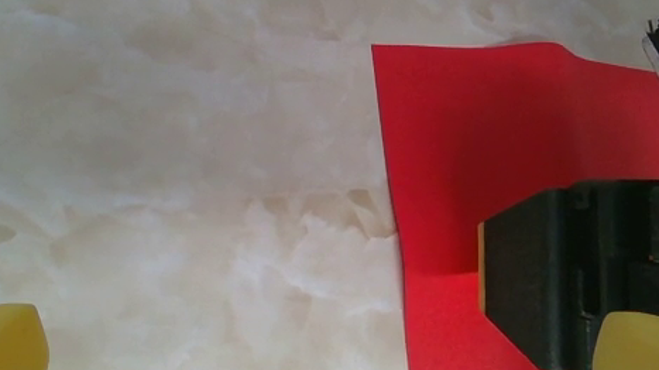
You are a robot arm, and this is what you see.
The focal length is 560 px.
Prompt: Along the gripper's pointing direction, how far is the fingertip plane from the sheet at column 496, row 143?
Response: 0.16 m

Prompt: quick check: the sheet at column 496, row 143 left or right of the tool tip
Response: Right

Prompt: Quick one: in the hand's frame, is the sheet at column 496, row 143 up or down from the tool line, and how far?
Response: Down 0.05 m

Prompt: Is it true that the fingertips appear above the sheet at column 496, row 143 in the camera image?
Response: No

